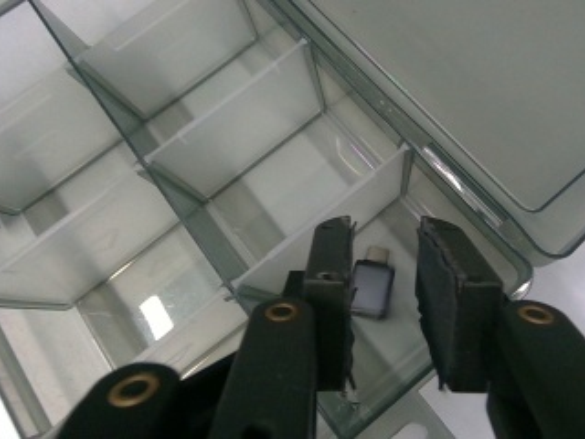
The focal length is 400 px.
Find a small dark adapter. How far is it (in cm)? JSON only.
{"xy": [372, 289], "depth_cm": 13.3}
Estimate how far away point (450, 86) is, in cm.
15.9
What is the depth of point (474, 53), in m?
0.162
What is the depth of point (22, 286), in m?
0.123
